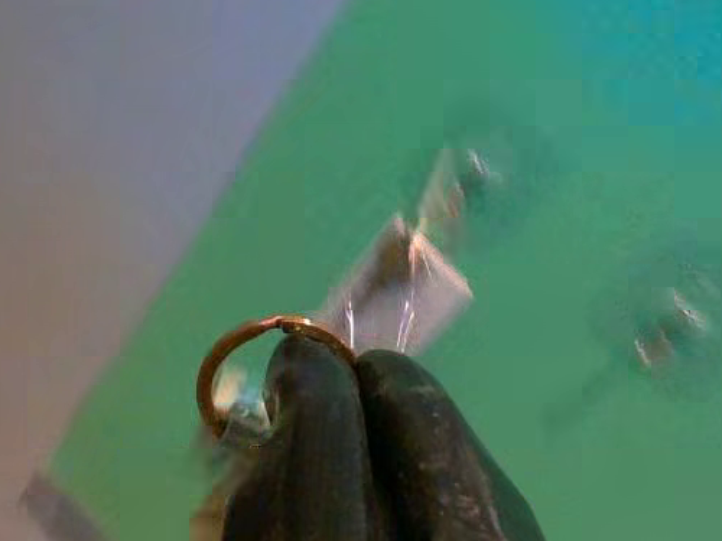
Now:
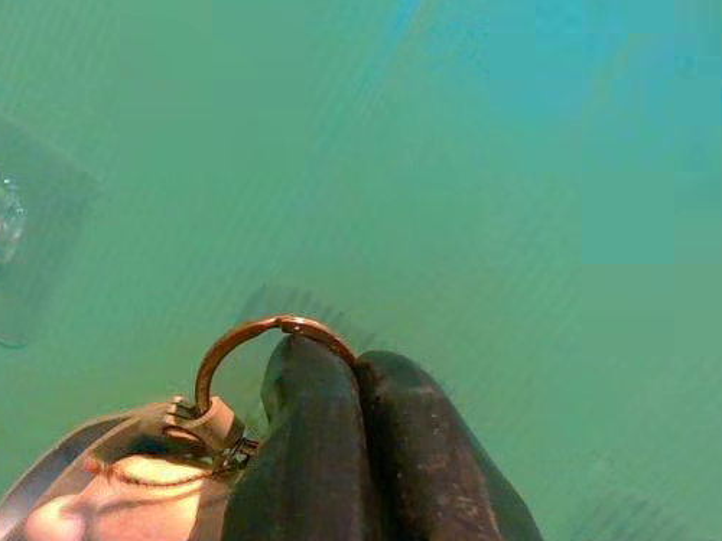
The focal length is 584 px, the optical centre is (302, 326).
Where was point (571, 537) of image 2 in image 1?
out of view
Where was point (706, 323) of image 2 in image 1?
out of view
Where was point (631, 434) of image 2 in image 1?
out of view
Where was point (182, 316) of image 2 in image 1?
[572, 238]
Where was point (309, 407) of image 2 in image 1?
on the gripper
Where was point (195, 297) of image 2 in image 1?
[585, 226]
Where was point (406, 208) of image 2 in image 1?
out of view
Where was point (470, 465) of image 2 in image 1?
on the gripper
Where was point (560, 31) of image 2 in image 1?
out of view
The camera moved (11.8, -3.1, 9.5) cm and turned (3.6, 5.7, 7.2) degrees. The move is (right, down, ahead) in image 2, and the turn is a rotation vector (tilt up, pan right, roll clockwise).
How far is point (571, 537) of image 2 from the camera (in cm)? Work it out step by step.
In image 1: out of view, so can't triangulate
Depth ≈ 15.2 cm
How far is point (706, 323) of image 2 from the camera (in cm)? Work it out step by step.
In image 1: out of view, so can't triangulate
Depth ≈ 14.0 cm
